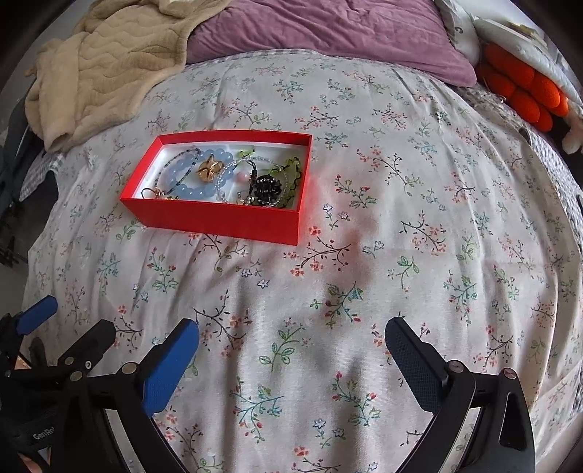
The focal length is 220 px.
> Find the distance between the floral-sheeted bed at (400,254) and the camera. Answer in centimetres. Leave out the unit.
19.4
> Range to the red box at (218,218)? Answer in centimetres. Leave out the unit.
18.0
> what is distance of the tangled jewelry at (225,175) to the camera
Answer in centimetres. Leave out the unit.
19.2
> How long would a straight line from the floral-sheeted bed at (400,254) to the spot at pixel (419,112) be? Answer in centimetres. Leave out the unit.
26.5
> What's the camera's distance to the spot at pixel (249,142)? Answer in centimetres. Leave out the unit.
20.4
